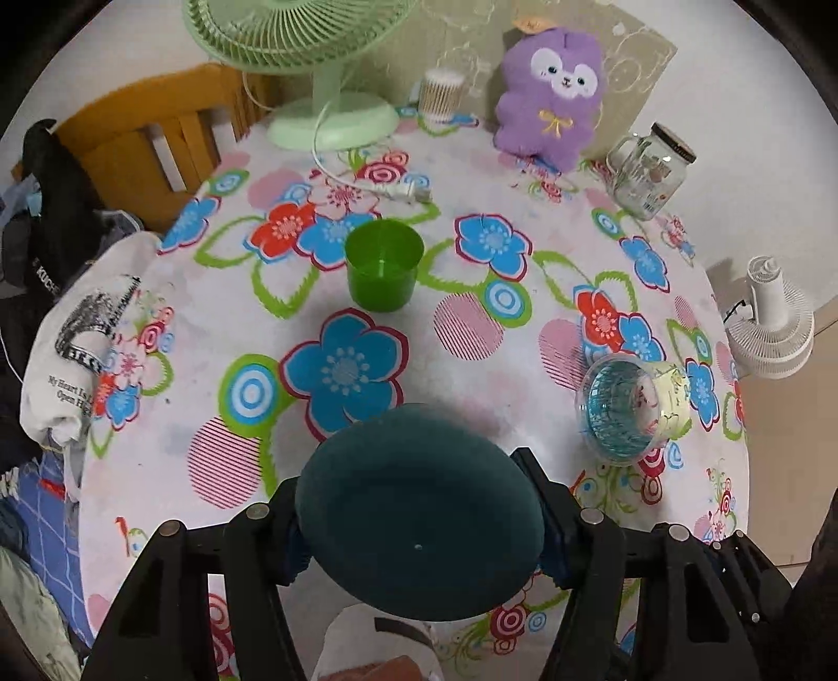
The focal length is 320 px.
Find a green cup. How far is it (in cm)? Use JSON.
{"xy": [383, 264], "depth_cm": 23.3}
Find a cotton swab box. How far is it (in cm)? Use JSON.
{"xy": [442, 92], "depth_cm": 31.2}
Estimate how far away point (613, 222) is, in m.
0.331
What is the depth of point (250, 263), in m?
0.228
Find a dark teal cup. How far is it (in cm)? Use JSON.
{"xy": [419, 513], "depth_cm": 6.5}
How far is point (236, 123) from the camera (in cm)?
33.5
